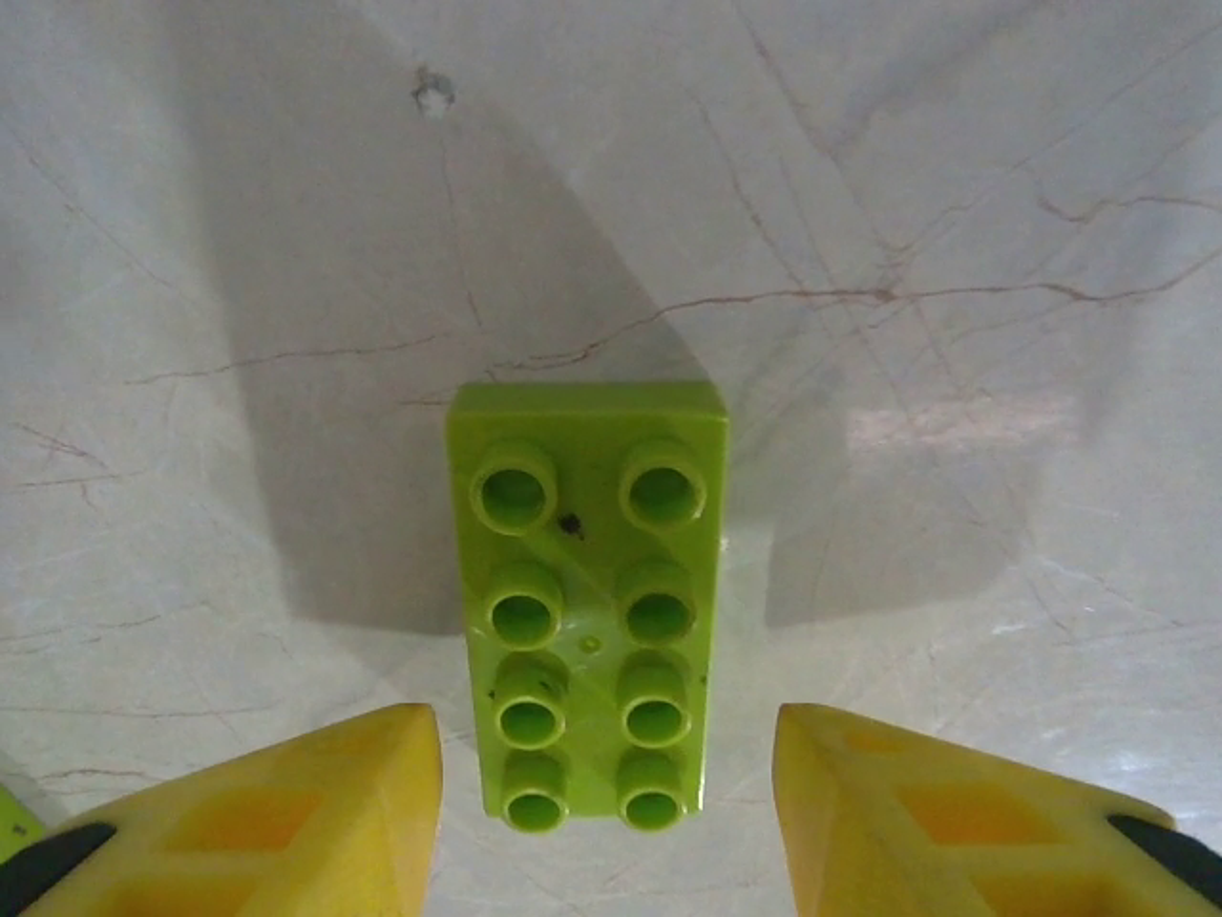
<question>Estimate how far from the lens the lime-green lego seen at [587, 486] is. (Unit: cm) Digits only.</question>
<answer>8.6</answer>
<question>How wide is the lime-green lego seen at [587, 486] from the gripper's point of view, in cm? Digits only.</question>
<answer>3.0</answer>
